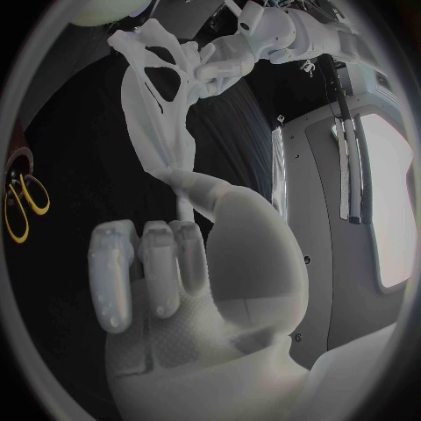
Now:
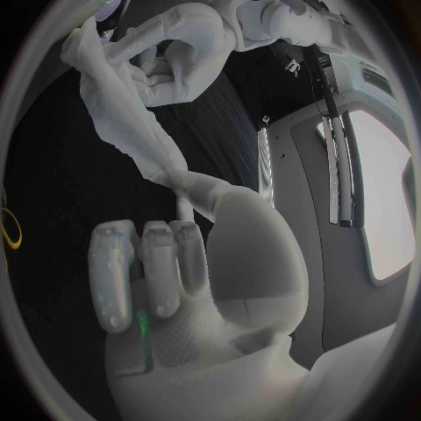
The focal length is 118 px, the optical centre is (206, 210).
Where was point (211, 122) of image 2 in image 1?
[228, 119]
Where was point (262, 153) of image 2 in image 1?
[277, 151]
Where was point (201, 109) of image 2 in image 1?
[218, 106]
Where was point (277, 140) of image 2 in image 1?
[292, 140]
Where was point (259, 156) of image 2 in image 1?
[273, 155]
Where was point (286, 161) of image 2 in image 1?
[300, 161]
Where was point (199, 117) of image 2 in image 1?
[216, 115]
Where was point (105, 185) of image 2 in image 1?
[130, 172]
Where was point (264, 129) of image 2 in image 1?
[279, 128]
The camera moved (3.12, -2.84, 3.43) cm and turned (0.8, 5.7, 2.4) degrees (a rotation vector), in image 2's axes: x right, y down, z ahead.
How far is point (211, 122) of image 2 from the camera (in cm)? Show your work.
Same point in image 1: (228, 119)
Lens distortion: too large to triangulate
Depth by eye ≈ 107.5 cm
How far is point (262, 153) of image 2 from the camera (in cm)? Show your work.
Same point in image 1: (277, 151)
Lens distortion: too large to triangulate
Depth by eye ≈ 212.7 cm
